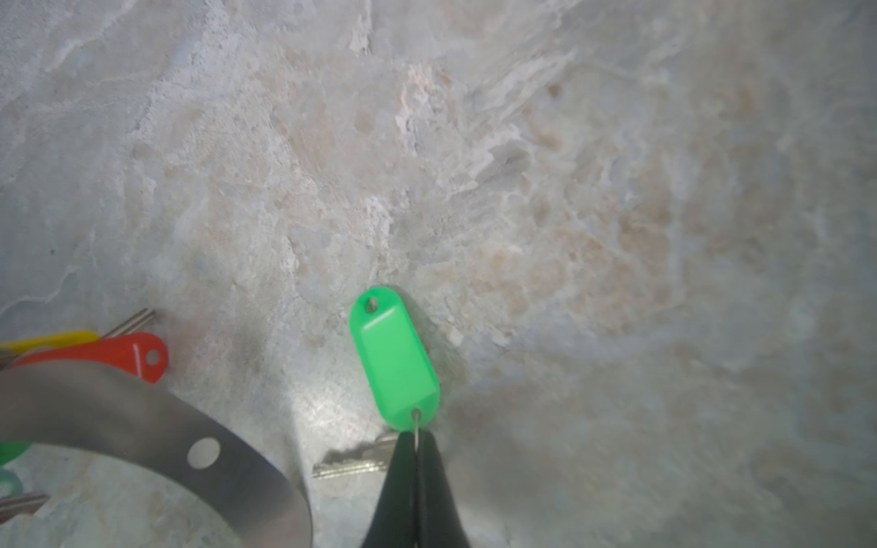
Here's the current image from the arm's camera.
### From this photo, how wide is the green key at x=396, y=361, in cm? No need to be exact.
2 centimetres

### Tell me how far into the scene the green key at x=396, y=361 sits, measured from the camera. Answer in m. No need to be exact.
0.10 metres

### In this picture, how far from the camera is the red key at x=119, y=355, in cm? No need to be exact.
12 centimetres

